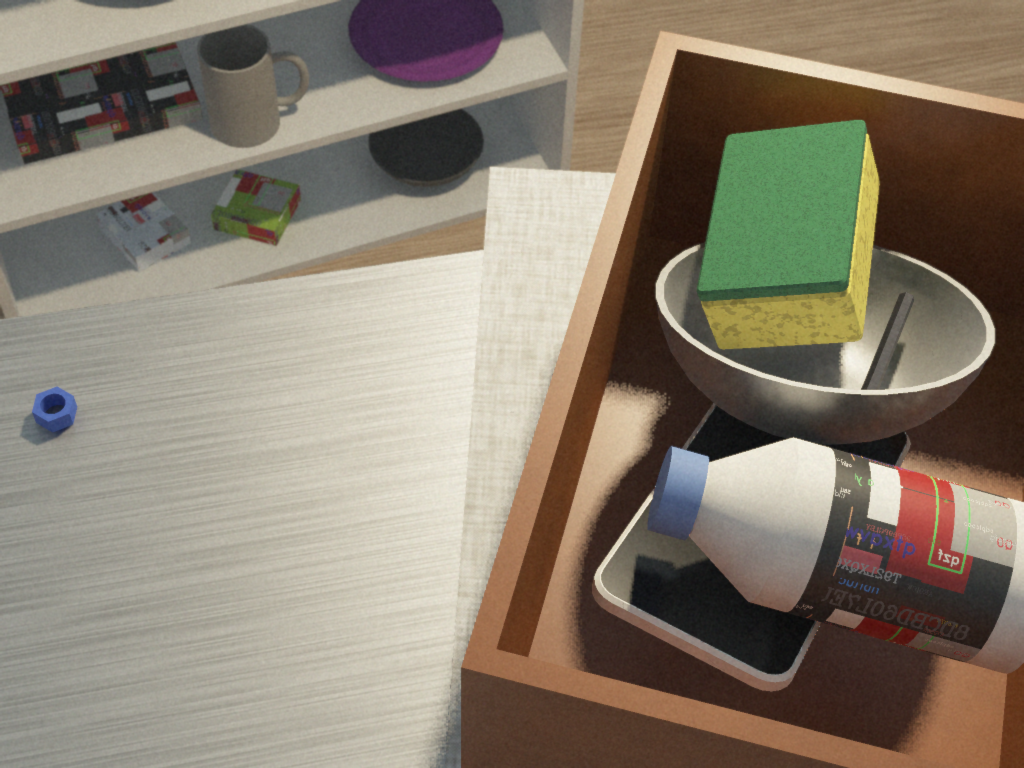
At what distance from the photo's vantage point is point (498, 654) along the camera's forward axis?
0.479m

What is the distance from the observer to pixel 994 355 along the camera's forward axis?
70.0 centimetres

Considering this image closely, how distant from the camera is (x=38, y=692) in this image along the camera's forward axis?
1.955 ft

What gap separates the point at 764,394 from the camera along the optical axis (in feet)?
1.825

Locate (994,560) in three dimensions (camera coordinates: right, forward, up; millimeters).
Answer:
(157, 507, -58)

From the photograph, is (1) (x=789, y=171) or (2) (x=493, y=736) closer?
(2) (x=493, y=736)

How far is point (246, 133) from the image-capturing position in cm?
167.4

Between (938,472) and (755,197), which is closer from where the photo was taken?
(755,197)

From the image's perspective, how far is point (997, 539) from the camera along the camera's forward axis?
0.509 m

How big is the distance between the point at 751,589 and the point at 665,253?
24.6 centimetres

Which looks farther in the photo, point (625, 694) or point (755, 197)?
point (755, 197)

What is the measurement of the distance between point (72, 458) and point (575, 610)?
22.3cm

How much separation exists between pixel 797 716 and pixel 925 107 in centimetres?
24.9

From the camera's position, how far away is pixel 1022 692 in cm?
57.6

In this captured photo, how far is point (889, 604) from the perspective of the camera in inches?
20.07

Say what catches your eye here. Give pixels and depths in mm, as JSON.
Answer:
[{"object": "nut", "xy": [50, 401], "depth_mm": 671}]

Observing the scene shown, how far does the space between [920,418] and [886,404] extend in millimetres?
23

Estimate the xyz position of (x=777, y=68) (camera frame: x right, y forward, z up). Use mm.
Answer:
(109, 636, 129)
